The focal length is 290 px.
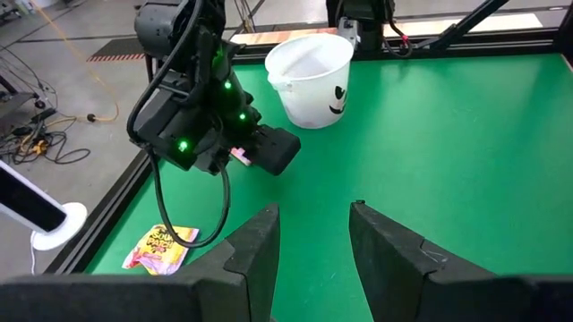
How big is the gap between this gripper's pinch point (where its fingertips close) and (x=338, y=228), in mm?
291

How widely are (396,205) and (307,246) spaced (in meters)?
0.13

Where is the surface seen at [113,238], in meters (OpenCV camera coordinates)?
(-0.271, 0.115, 0.443)

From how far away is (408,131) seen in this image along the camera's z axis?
47.9 cm

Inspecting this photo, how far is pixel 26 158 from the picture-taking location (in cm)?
218.7

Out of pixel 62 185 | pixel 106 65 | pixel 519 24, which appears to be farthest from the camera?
pixel 106 65

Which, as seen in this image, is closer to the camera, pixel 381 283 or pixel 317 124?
pixel 381 283

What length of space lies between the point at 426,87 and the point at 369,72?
120 mm

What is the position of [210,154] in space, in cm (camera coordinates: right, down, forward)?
(-10.0, -1.2, 37.0)

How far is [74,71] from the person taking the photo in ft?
10.16

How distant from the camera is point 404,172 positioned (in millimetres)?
427

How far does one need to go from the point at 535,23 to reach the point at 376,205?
0.58m

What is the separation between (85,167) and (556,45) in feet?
7.91

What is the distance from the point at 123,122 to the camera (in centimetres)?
227.1

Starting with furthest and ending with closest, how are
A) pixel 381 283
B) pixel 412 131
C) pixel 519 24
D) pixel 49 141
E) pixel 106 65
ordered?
pixel 106 65, pixel 49 141, pixel 519 24, pixel 412 131, pixel 381 283

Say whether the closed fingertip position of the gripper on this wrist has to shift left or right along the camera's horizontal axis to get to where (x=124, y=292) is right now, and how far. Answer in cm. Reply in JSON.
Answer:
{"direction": "left", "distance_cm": 3.1}

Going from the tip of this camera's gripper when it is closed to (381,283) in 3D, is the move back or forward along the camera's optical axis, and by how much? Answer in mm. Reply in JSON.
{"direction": "back", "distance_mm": 32}

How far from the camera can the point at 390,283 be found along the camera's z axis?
0.07 m

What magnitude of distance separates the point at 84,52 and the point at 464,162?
13.787ft

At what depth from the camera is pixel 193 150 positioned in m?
0.32

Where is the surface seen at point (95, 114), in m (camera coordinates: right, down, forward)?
(-1.638, -0.421, 2.431)

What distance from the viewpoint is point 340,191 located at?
0.43 meters

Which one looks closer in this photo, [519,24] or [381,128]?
[381,128]

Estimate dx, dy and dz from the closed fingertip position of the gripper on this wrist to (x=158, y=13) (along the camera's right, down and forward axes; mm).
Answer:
(-132, -158, 157)

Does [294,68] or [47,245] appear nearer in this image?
[294,68]

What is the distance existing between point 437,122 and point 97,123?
8.486 feet

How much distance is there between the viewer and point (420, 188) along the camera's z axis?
405 mm
